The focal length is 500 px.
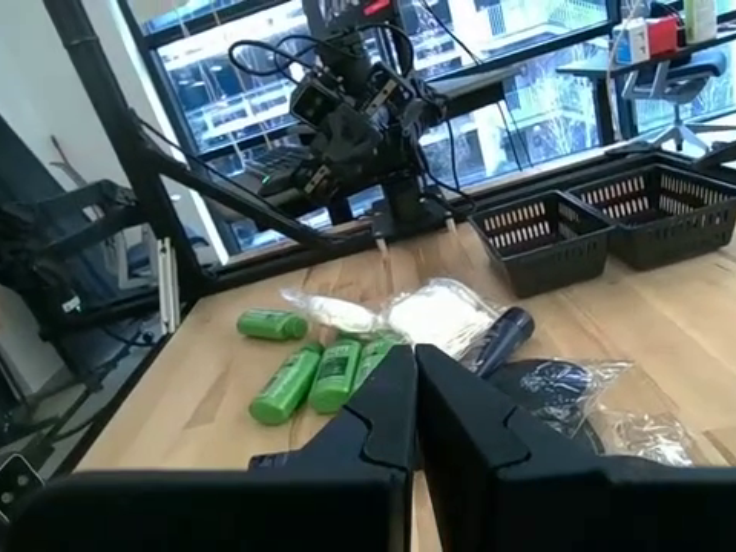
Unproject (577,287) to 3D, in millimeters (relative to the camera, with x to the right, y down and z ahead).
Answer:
(204, 11, 481)

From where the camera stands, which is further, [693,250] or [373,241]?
[373,241]

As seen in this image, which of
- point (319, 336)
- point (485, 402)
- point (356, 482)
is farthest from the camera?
point (319, 336)

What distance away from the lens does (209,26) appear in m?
3.334

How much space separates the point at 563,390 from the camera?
32.3 cm

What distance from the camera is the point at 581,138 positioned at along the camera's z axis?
349.8cm

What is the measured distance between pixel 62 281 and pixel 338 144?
0.562m

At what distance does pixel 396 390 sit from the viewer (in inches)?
3.16

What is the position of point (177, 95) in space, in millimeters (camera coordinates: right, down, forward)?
(-1352, -1279, 3530)

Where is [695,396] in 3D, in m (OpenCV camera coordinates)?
(0.211, 0.078, 0.316)

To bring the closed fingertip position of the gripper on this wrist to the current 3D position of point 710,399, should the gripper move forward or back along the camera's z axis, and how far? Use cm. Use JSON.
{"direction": "forward", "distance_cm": 20.0}

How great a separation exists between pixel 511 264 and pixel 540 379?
0.513ft

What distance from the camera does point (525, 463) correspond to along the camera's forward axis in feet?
0.189

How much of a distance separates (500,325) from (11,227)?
74.0 centimetres

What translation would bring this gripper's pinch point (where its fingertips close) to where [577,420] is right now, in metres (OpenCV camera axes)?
(0.113, 0.068, 0.186)

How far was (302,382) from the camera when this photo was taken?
442 millimetres

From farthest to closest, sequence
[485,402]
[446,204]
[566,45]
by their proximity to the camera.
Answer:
1. [566,45]
2. [446,204]
3. [485,402]

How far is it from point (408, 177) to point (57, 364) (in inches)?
115.57

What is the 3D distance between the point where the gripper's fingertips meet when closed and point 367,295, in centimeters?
50.6

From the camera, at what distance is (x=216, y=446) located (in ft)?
1.379

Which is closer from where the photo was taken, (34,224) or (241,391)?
(241,391)

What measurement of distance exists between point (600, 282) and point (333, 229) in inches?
19.70

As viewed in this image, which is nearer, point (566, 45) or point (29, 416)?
point (29, 416)

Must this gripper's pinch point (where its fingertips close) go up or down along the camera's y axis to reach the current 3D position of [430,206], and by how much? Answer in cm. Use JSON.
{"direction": "up", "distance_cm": 12.7}

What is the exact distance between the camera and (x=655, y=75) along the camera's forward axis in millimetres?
3016

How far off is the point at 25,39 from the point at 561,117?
3.299 metres

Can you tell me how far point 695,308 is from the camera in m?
0.396
